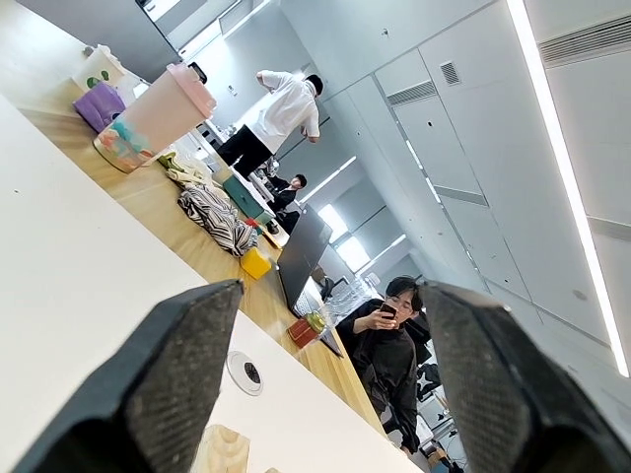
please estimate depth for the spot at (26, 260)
8.0 inches.

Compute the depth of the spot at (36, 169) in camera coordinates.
10.7 inches.

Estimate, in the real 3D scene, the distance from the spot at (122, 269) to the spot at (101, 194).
4.5 inches.

